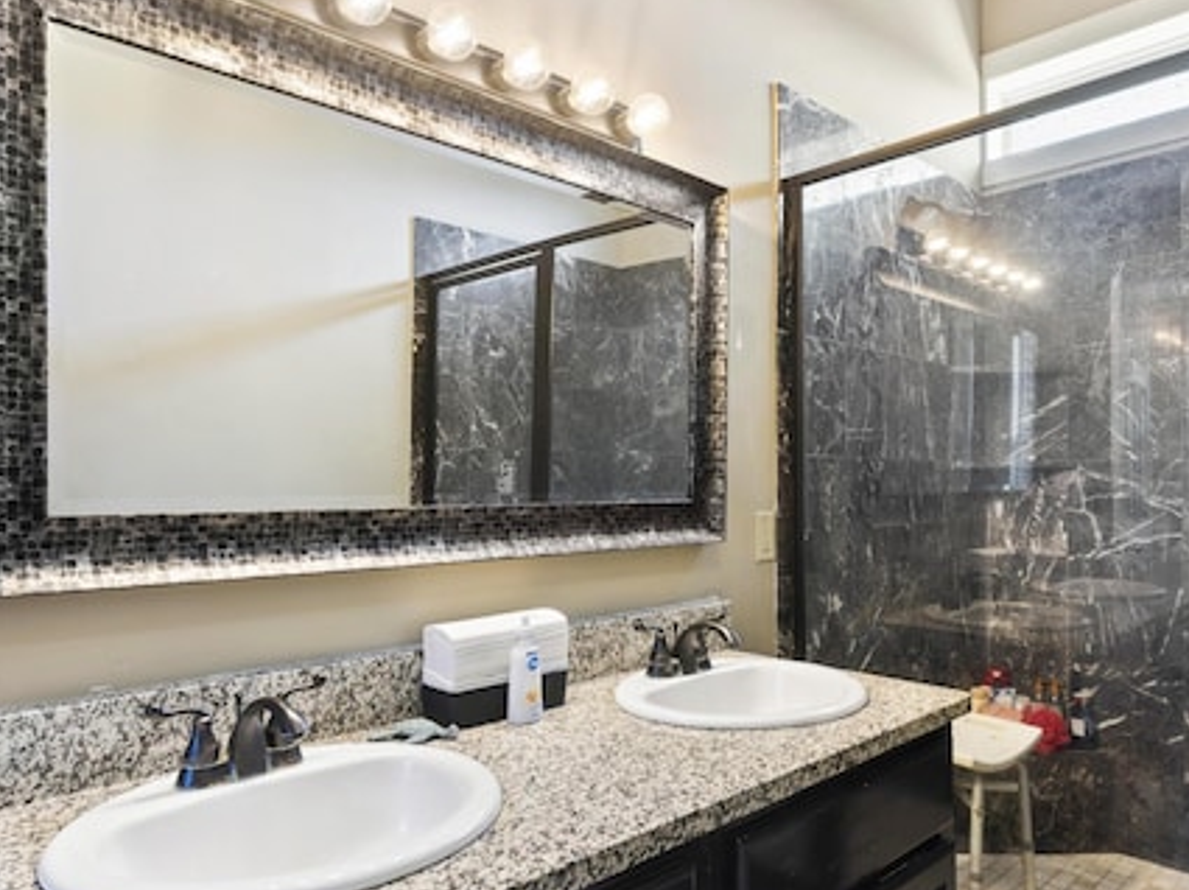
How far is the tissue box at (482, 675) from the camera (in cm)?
131.2
